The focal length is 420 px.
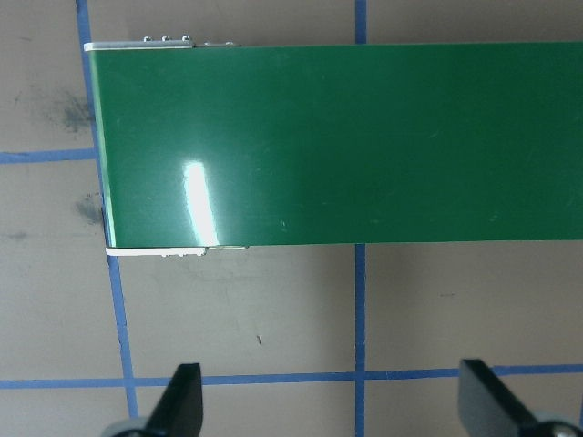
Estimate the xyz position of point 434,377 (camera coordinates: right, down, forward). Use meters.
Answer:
(0.142, 0.167, 0.435)

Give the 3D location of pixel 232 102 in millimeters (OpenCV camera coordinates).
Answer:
(-48, -85, 316)

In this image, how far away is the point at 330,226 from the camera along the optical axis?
0.333 m

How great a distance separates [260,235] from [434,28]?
0.235m

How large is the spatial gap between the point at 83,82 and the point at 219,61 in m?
0.150

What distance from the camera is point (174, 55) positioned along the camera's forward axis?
30.8 centimetres

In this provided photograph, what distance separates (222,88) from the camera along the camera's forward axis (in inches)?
12.34

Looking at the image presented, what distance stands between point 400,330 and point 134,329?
268 millimetres

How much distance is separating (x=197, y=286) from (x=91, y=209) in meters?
0.124

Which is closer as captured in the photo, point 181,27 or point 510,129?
point 510,129

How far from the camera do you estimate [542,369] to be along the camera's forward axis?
17.04 inches

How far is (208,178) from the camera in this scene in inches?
12.88

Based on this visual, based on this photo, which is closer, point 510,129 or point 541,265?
point 510,129

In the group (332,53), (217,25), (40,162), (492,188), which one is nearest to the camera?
(332,53)

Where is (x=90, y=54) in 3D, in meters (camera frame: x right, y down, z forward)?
(-0.151, -0.119, 0.308)

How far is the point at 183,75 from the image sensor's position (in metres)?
0.311

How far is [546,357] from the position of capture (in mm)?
430

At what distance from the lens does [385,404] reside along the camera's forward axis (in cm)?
44.1

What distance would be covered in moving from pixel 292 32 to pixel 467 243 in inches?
10.01

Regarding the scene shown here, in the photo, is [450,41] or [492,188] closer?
[492,188]

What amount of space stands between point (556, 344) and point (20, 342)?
0.547 meters

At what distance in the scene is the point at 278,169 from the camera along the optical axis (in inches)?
12.83

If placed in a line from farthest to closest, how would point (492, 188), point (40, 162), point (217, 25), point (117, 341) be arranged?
1. point (117, 341)
2. point (40, 162)
3. point (217, 25)
4. point (492, 188)
